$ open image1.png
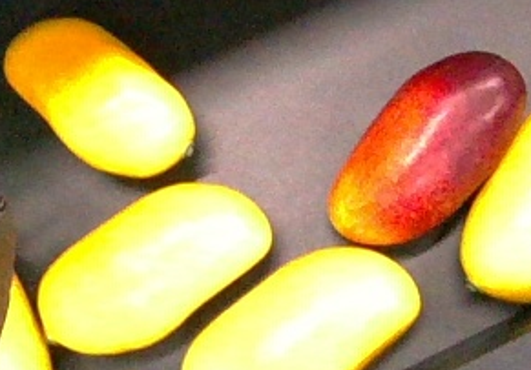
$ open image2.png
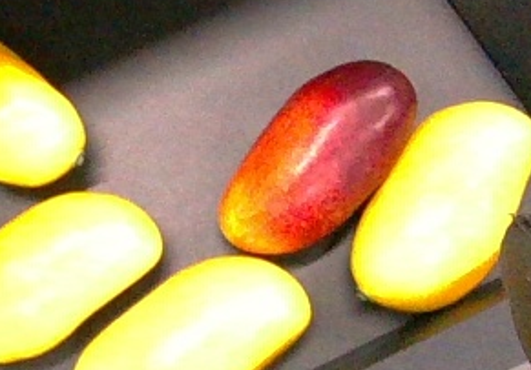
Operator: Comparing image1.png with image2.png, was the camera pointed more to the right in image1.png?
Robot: no
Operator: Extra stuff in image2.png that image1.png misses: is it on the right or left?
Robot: right
